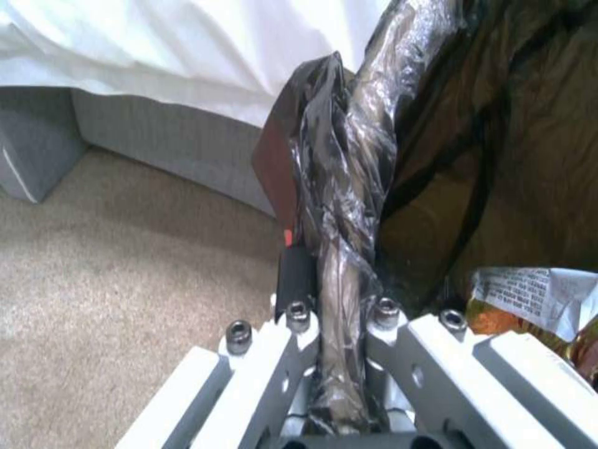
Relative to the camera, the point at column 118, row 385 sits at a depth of 44.2 centimeters.
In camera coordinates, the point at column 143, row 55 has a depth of 35.7 centimeters.
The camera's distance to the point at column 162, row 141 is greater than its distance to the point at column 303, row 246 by 47.0 centimeters.
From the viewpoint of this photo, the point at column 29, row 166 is 54.1 centimeters away.
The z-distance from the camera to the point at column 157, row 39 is 35.1 centimeters.
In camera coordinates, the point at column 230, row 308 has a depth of 53.2 centimeters.
